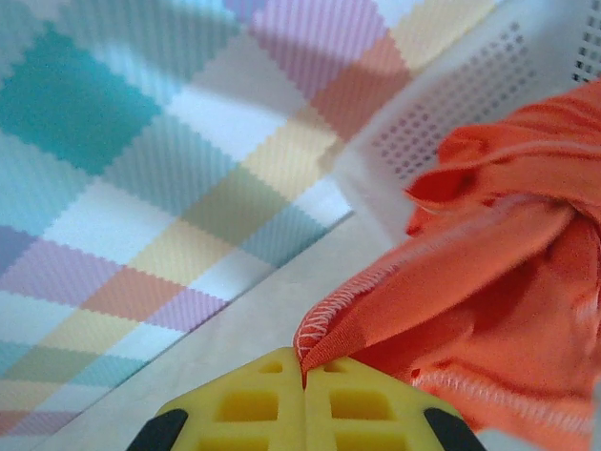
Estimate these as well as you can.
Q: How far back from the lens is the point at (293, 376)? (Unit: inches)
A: 3.0
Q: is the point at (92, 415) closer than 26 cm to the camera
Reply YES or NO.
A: NO
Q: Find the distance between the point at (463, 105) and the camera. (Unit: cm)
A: 36.8
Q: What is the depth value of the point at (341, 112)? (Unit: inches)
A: 14.1
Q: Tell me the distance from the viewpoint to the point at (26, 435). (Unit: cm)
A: 60.9
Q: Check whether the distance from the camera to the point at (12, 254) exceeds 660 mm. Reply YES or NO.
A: NO
